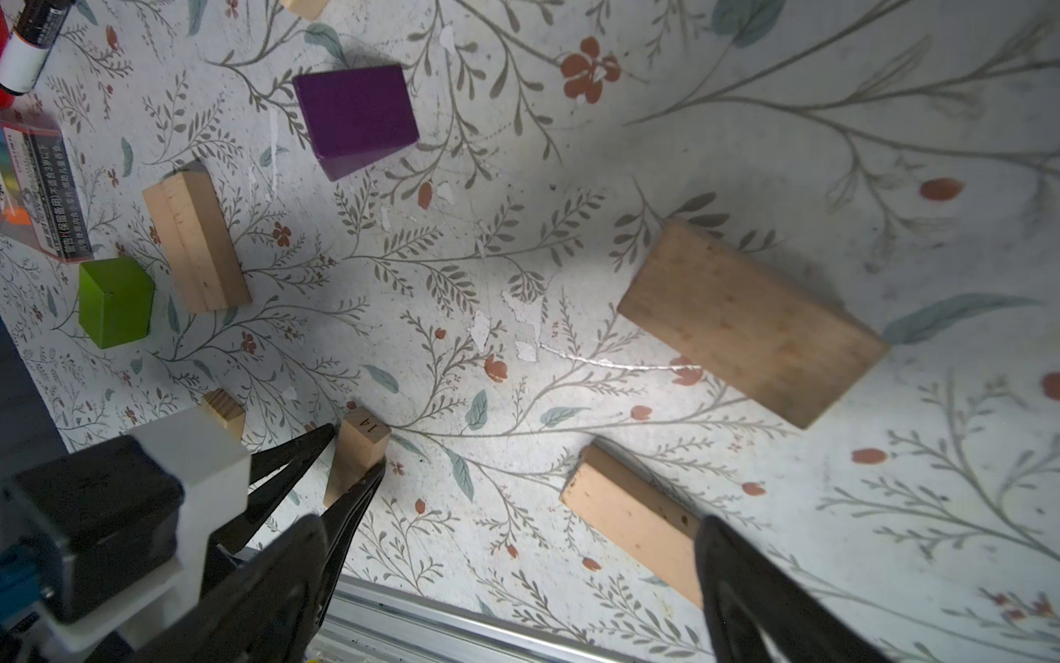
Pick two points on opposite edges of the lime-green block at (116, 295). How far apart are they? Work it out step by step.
Actual span ≈ 6.8 cm
Edge pixels: (114, 258), (119, 345)
Apparent span = √((119 − 114)² + (345 − 258)²) = 87 px
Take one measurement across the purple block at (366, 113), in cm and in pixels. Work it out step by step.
Actual span ≈ 4.2 cm
Edge pixels: (308, 130), (410, 101)
Apparent span = √((410 − 308)² + (130 − 101)²) = 106 px
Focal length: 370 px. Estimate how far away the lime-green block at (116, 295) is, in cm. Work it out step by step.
Distance = focal length × actual span ÷ apparent span = 370 × 6.8 ÷ 87 = 28.9 cm
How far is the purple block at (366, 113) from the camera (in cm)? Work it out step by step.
Distance = focal length × actual span ÷ apparent span = 370 × 4.2 ÷ 106 = 14.7 cm
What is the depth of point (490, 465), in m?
0.19
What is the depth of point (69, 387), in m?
0.43
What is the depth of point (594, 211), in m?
0.14
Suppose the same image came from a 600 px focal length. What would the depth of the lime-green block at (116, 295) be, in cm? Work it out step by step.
Distance = focal length × actual span ÷ apparent span = 600 × 6.8 ÷ 87 = 46.9 cm
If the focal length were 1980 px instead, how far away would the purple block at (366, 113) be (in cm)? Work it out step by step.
Distance = focal length × actual span ÷ apparent span = 1980 × 4.2 ÷ 106 = 78.5 cm
